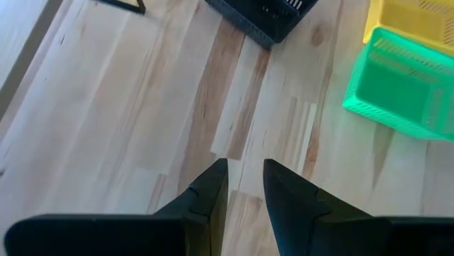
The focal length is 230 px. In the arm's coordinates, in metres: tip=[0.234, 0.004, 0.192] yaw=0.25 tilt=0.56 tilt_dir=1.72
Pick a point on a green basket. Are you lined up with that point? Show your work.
Green basket: at (399, 93)
Going straight down, the gripper lands at: (227, 175)
Error right in the image ≈ 0.268 m
Error up in the image ≈ 0.124 m
Image right, in the arm's axes = (cos(yaw), sin(yaw)) = (cos(0.25), sin(0.25)) = (0.969, 0.247)
Image up, in the arm's axes = (-sin(yaw), cos(yaw)) = (-0.247, 0.969)
Move = error right · image right + error up · image up = 0.268 · (0.969, 0.247) + 0.124 · (-0.247, 0.969) = (0.229, 0.186) m
Target = tip + move = (0.234, 0.004) + (0.229, 0.186) = (0.463, 0.190) m
Distance to move = √(0.229² + 0.186²) = 0.295 m
Lined up (within 0.02 m)? 0.295 ≥ 0.02, so no
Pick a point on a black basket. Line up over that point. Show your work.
Black basket: at (267, 18)
Going straight down, the gripper lands at: (227, 175)
Error right in the image ≈ 0.059 m
Error up in the image ≈ 0.230 m
Image right, in the arm's axes = (cos(yaw), sin(yaw)) = (cos(0.25), sin(0.25)) = (0.969, 0.247)
Image up, in the arm's axes = (-sin(yaw), cos(yaw)) = (-0.247, 0.969)
Move = error right · image right + error up · image up = 0.059 · (0.969, 0.247) + 0.230 · (-0.247, 0.969) = (0.000, 0.237) m
Target = tip + move = (0.234, 0.004) + (0.000, 0.237) = (0.234, 0.241) m
Distance to move = √(0.000² + 0.237²) = 0.237 m
Lined up before moving (within 0.02 m)? 0.237 ≥ 0.02, so no
